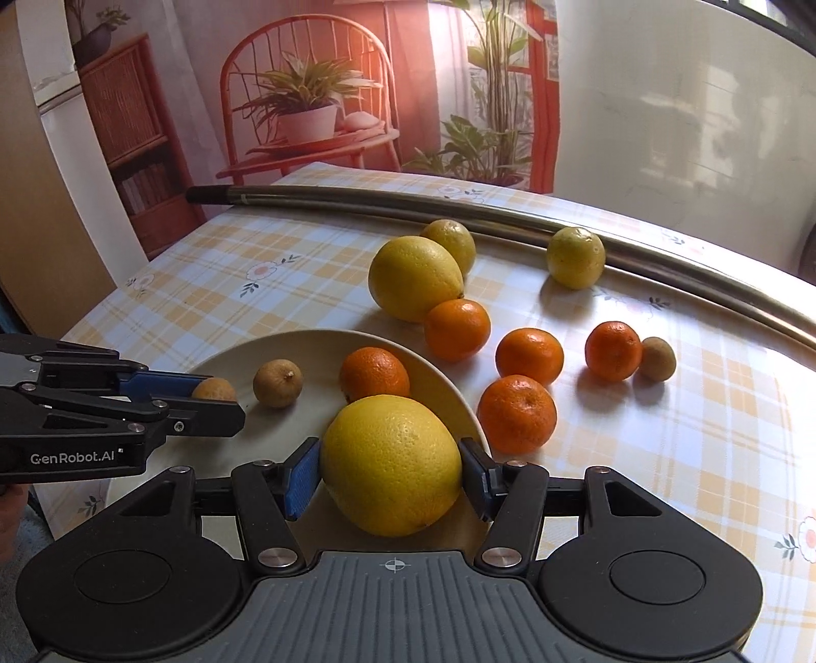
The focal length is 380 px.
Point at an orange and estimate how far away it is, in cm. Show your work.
Location: (374, 373)
Edge pixels: (339, 376), (406, 370)
Apparent span = sqrt((406 - 339)**2 + (376 - 370)**2) = 67 px
True span ~ 3.4 cm
Distance = focal length * true span / apparent span = 380 * 3.4 / 67 = 19.3 cm
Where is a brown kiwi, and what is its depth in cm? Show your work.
Location: (277, 384)
Edge pixels: (252, 384), (303, 384)
Apparent span = 303 - 252 = 51 px
True span ~ 2.9 cm
Distance = focal length * true span / apparent span = 380 * 2.9 / 51 = 21.6 cm
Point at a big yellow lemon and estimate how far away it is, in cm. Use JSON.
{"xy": [391, 464], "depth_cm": 11.1}
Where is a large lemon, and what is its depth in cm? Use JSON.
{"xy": [416, 278], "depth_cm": 22.7}
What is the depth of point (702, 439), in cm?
16.2
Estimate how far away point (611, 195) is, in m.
1.090
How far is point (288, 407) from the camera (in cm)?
21.4
